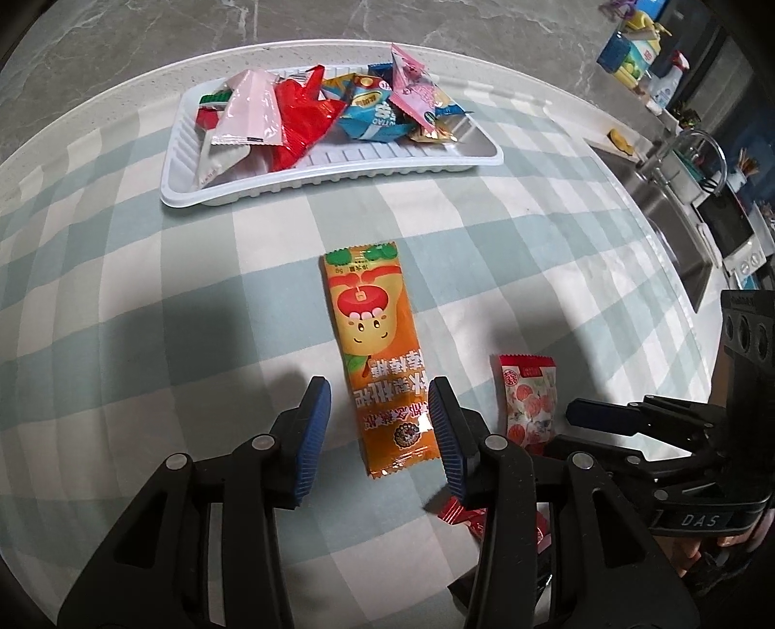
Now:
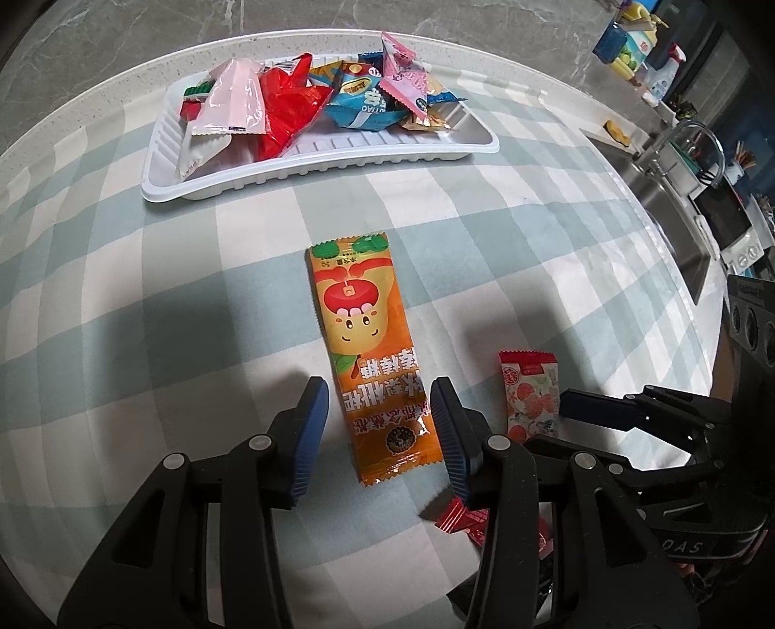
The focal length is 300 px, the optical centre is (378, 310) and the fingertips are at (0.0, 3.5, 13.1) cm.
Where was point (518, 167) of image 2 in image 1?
[521, 178]
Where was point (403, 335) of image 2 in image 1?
[410, 338]
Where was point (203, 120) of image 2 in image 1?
[222, 129]
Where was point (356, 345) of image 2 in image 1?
[367, 346]
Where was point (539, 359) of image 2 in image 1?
[538, 362]
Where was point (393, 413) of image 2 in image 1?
[400, 410]
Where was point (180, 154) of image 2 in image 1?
[199, 162]
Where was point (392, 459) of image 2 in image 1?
[399, 453]
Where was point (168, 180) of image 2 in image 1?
[187, 186]
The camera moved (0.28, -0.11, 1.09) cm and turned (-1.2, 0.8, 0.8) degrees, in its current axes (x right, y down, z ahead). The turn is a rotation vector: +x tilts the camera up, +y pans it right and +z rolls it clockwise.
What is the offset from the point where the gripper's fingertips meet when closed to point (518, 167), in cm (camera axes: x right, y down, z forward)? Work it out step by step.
Match in image 1: (521, 178)
Lens distortion: too large to triangulate
Depth ≈ 25.6 cm
Right of the camera ≈ 14.2 cm
Down from the camera ≈ -14.6 cm
From the fingertips = (right, down, depth) - fingertips = (14.2, -14.6, 25.6) - (0.0, 3.5, 13.1) = (14.2, -18.1, 12.5) cm
If I closed now, would that point be between the fingertips? no
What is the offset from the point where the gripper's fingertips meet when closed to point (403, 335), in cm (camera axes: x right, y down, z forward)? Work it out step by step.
Match in image 1: (410, 338)
Lens distortion: small
Corrected for the turn = (410, 338) rotated by (1.2, -0.8, -0.8) degrees = (406, 331)
Disparity in y = 331 - 335 = -4 px, too small to triangulate
Depth ≈ 14.6 cm
Right of the camera = (x - centre x) * depth / focal length = (403 - 378) * 14.6 / 300 = 1.2 cm
Down from the camera = (y - centre y) * depth / focal length = (335 - 310) * 14.6 / 300 = 1.2 cm
From the fingertips = (right, down, depth) - fingertips = (1.2, 1.2, 14.6) - (0.0, 3.5, 13.1) = (1.2, -2.3, 1.5) cm
If I closed now, would that point be between the fingertips? no
